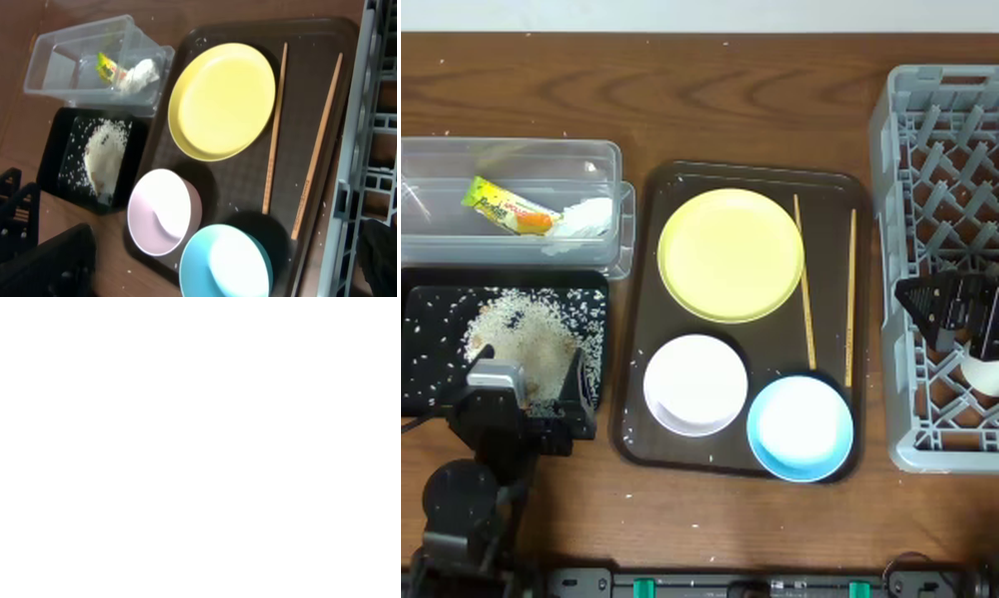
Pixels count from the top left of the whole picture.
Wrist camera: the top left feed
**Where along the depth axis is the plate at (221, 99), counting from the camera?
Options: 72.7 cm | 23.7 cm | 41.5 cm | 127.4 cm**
41.5 cm

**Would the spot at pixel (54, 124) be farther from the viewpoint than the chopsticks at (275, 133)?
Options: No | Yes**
Yes

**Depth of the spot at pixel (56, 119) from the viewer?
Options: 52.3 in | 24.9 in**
24.9 in

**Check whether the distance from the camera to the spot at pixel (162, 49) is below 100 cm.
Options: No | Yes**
Yes

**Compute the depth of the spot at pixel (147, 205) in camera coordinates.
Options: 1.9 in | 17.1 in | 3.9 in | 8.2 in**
17.1 in

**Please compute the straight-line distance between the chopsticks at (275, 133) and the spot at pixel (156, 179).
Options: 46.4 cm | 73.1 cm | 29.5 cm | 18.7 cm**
18.7 cm

